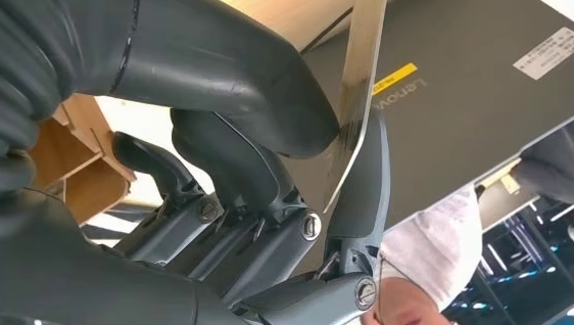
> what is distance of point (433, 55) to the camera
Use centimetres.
Roughly 42.8 cm from the viewpoint.
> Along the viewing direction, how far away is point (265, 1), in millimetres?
Maybe 422 mm.
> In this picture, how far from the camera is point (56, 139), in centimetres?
Depth: 28.7 cm.
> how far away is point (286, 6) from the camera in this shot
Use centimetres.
Close to 43.8 cm.
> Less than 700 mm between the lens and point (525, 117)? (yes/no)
Yes.
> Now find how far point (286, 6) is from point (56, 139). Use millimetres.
My estimate is 247 mm.
